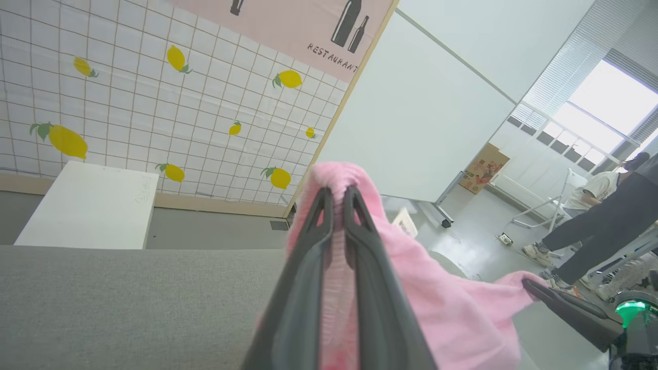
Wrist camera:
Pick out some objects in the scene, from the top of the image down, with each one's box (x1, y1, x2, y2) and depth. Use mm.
white board panel: [399, 0, 593, 102], 1139 mm
lemon print backdrop: [0, 0, 350, 209], 663 mm
white board panel: [319, 14, 514, 201], 1194 mm
cardboard box: [459, 143, 509, 194], 2601 mm
white rectangular table: [15, 161, 159, 249], 572 mm
white folding chair: [511, 169, 587, 232], 2274 mm

